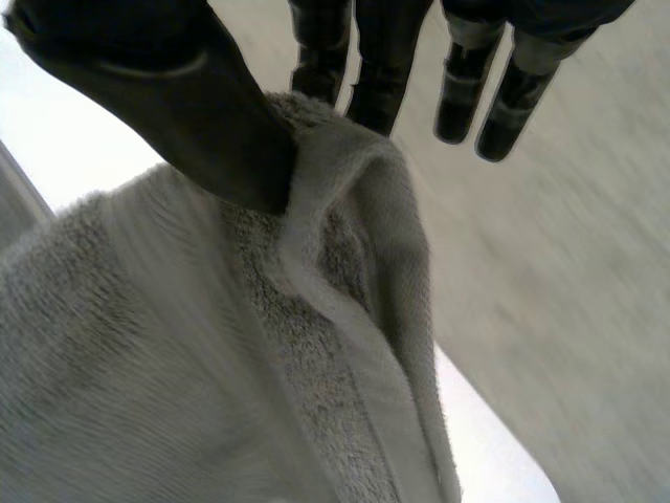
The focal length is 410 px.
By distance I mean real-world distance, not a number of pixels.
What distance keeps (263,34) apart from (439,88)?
33.3 cm

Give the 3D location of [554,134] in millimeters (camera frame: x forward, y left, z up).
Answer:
(524, -285, 145)

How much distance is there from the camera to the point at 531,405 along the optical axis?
575mm

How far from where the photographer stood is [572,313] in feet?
1.767

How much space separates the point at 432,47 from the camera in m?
0.583

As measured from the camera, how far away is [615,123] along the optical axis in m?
0.493

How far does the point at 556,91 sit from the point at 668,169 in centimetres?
15.6

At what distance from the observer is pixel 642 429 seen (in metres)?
0.513

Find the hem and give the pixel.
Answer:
(335, 304)

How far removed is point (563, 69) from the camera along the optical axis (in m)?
0.510

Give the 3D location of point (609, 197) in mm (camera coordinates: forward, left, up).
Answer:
(504, -343, 62)

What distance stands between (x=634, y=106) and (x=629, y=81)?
0.030 m

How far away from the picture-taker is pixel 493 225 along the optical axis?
1.878 feet

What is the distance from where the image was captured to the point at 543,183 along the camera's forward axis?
53.7cm

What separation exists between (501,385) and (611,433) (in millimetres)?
140
